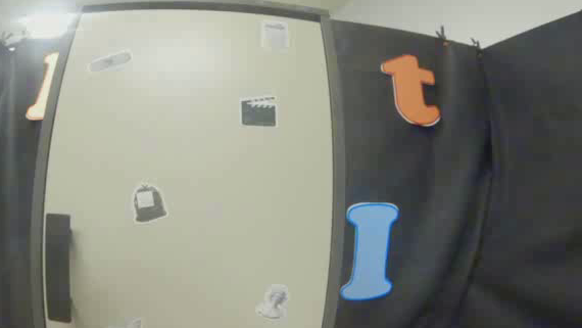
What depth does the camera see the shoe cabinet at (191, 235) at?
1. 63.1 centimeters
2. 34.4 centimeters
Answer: 2
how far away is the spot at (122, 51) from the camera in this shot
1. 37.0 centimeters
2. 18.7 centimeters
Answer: 1
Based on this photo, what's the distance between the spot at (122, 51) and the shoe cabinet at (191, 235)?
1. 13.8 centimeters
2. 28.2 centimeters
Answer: 2
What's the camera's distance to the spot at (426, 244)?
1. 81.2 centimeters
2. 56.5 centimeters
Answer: 1
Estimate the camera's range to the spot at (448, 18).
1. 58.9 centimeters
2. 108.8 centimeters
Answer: 2
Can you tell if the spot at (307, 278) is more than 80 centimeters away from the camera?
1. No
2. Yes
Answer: 1
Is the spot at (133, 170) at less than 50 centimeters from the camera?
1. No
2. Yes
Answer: 2
